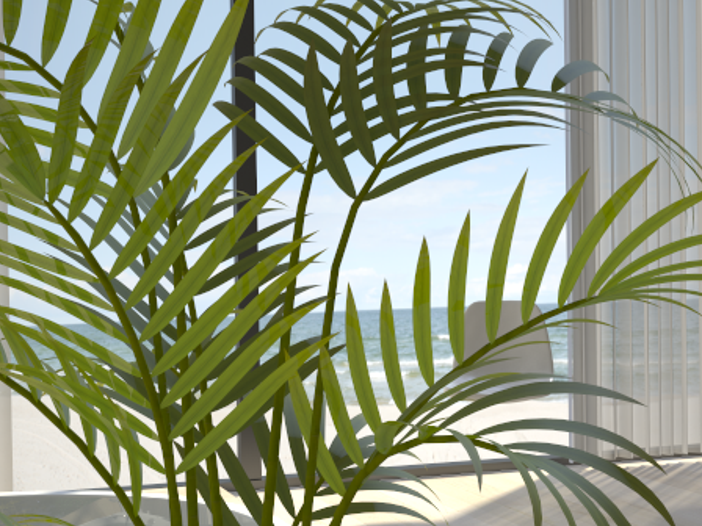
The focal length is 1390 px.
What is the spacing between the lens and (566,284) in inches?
47.7

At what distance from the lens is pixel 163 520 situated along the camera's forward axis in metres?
4.01

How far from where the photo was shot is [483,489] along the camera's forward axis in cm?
495

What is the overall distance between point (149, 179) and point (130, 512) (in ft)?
0.97

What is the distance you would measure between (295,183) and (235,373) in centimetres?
1441

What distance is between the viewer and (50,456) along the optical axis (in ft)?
49.0

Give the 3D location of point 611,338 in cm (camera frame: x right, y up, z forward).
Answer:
(101, -30, 535)

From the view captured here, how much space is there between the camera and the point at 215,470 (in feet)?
4.29

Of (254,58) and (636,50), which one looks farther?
(636,50)

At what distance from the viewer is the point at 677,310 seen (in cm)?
547

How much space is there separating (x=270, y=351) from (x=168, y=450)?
14.4m

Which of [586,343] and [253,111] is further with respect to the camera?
[586,343]

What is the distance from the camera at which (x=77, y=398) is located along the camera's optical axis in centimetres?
116

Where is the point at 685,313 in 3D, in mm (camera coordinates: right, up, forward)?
(1326, -202, 5442)

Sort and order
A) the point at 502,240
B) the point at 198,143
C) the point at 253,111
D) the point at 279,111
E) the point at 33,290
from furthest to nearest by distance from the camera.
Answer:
the point at 198,143, the point at 253,111, the point at 279,111, the point at 502,240, the point at 33,290

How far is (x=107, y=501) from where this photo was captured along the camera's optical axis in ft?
13.4

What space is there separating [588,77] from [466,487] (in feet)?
5.41

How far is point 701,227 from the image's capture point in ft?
17.9

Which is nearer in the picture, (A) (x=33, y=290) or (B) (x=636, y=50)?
(A) (x=33, y=290)

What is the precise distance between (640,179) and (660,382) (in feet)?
14.5

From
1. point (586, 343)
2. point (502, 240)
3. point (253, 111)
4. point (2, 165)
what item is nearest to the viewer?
point (2, 165)

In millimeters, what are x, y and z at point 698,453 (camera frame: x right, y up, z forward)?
(1419, -778, 5607)

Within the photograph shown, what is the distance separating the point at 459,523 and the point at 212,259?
3414mm
